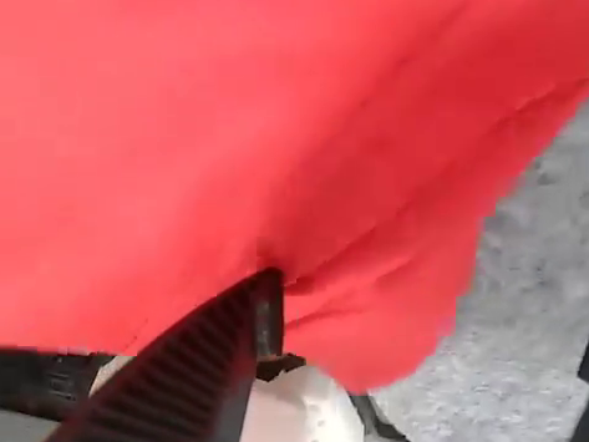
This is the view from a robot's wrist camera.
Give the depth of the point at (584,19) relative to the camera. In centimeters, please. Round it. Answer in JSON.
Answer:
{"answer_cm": 11}
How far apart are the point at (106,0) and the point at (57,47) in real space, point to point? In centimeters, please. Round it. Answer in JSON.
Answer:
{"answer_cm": 2}
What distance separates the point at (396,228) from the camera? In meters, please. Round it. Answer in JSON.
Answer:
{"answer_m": 0.16}
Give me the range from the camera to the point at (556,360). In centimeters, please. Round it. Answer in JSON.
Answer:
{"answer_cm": 19}
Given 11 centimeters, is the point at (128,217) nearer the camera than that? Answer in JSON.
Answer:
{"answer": false}
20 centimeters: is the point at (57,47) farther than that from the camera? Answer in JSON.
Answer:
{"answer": false}
